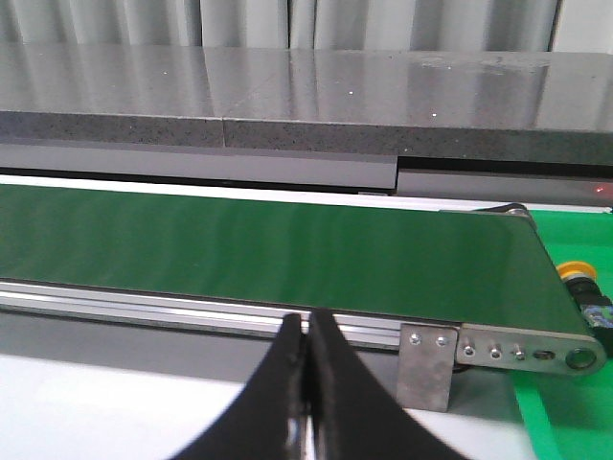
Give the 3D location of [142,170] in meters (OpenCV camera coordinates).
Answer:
(-0.225, -0.068, 0.661)

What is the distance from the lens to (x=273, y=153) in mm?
615

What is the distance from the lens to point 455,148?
56.0cm

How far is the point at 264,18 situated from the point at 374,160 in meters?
0.71

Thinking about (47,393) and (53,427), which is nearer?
(53,427)

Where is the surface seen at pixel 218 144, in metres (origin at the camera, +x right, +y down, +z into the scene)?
(-0.109, -0.097, 0.610)

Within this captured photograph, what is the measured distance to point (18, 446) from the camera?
0.29 meters

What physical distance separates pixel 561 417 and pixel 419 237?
0.15m

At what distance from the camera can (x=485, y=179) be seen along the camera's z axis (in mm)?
592

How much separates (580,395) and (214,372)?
254 mm

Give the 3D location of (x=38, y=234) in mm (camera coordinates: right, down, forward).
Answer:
(-215, 12, 387)

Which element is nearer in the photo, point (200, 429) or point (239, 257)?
point (200, 429)

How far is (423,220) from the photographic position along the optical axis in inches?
15.69

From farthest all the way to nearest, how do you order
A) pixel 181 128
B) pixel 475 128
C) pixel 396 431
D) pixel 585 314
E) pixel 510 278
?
pixel 181 128, pixel 475 128, pixel 585 314, pixel 510 278, pixel 396 431

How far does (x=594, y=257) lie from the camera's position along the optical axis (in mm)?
473

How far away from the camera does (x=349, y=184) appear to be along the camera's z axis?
62.2 centimetres

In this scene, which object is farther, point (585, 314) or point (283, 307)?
point (585, 314)

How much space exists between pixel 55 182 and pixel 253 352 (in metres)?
0.44

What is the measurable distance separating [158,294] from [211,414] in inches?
3.40

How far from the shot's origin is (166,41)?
1240mm

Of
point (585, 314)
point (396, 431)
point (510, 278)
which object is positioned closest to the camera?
point (396, 431)

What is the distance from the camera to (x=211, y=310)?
1.027 ft

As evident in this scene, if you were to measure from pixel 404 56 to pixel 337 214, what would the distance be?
74.7 cm
